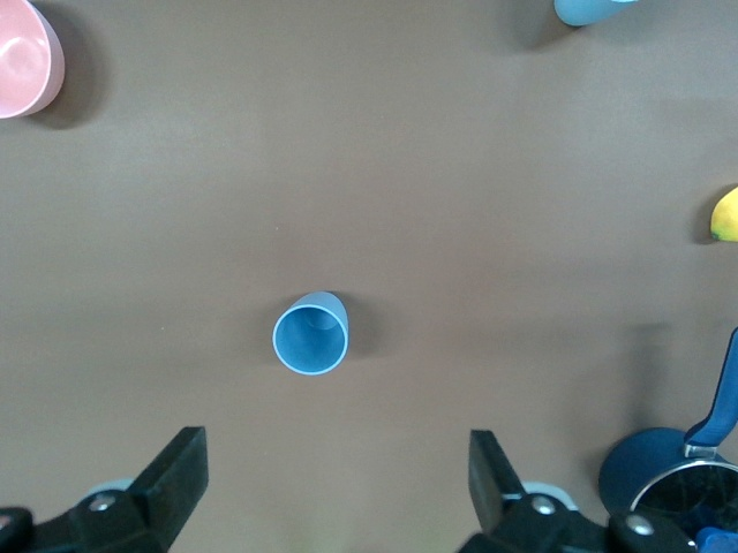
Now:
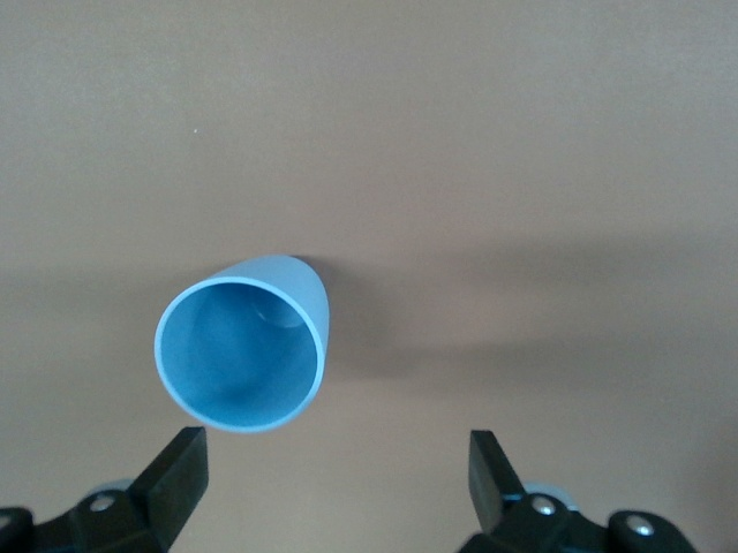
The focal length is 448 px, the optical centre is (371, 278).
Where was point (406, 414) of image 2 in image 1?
[392, 378]
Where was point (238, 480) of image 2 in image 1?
[297, 421]
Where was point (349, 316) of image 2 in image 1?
[359, 323]
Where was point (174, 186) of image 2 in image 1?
[265, 258]
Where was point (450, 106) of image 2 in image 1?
[407, 214]
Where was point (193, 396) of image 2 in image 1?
[289, 361]
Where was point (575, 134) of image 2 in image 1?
[472, 225]
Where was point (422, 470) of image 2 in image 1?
[403, 411]
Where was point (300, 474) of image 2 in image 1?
[333, 416]
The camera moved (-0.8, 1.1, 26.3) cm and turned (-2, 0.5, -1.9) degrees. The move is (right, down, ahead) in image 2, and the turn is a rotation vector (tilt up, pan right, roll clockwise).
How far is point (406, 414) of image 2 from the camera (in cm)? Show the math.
Same point in image 1: (392, 378)
Lens distortion: small
With the camera's turn undone = (392, 378) rotated by (2, -0.5, 1.9) degrees = (385, 362)
Disparity in y = 362 − 414 = -52 px
Pixels from centre = 362 − 278 = 84 px
Depth = (focal length × move down − pixels from centre × move ahead) ÷ disparity = (448 × 1.1 − 84 × 26.3) ÷ (-52) = (492.8 − 2209.2) ÷ (-52) = -1716.4 ÷ (-52) = 33.0 cm
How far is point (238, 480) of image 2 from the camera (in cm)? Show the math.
Same point in image 1: (297, 421)
Lens distortion: small
With the camera's turn undone = (297, 421) rotated by (2, -0.5, 1.9) degrees = (289, 402)
Disparity in y = 402 − 480 = -78 px
Pixels from centre = 402 − 278 = 124 px
Depth = (focal length × move down − pixels from centre × move ahead) ÷ disparity = (448 × 1.1 − 124 × 26.3) ÷ (-78) = (492.8 − 3261.2) ÷ (-78) = -2768.4 ÷ (-78) = 35.5 cm
